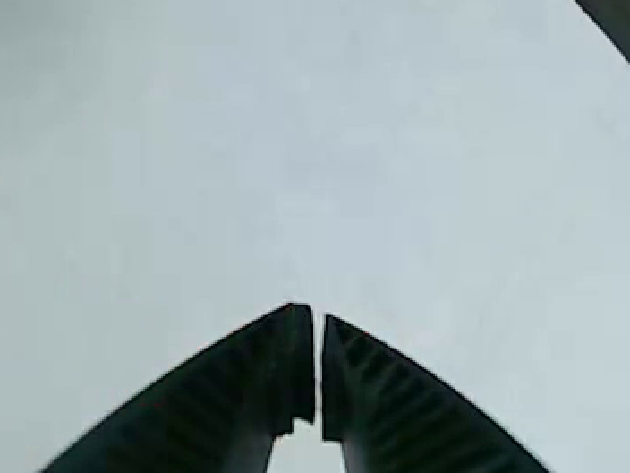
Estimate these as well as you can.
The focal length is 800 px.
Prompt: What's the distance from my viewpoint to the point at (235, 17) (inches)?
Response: 10.4 inches

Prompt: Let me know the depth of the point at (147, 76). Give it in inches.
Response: 9.9 inches

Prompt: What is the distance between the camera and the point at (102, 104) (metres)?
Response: 0.247 metres

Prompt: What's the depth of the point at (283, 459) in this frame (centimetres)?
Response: 25.8 centimetres

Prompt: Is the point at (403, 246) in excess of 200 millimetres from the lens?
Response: yes

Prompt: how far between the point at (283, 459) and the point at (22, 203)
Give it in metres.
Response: 0.111 metres

